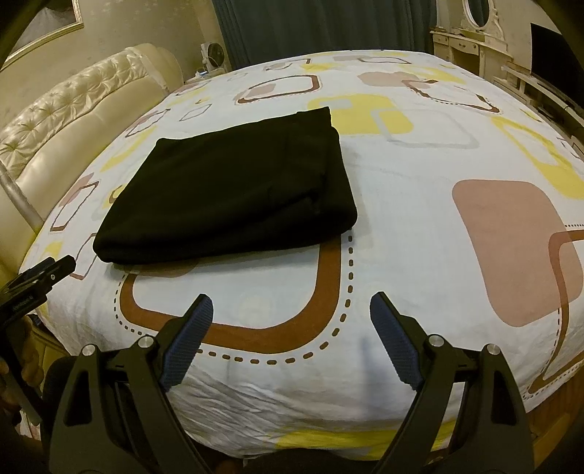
Depth-wise, the surface at (369,277) exceeds the surface at (159,361) by 101 mm.
The image puts the surface at (130,239) at a depth of 192 mm.
The camera sees the surface at (483,248) at a depth of 148 mm.
The camera is separated from the surface at (266,323) by 156 mm.
